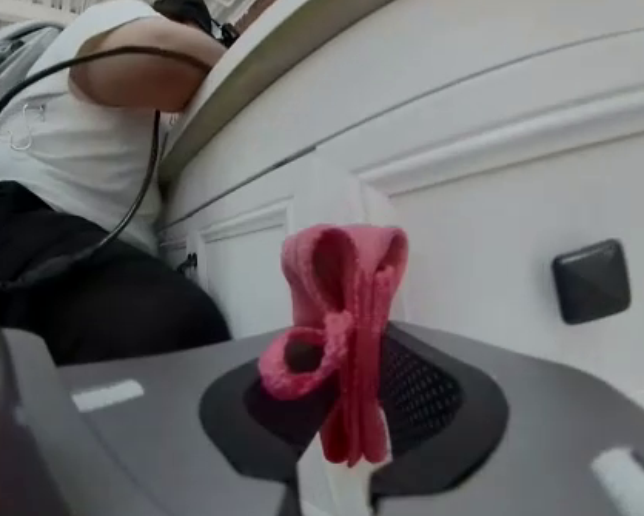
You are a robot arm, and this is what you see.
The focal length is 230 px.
- camera to the cloth seen at [342, 318] distance pls
No need to be exact.
- 0.09 meters.
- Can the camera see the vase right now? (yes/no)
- No.
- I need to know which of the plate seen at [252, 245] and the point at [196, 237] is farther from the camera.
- No plate in view, so I can't say.
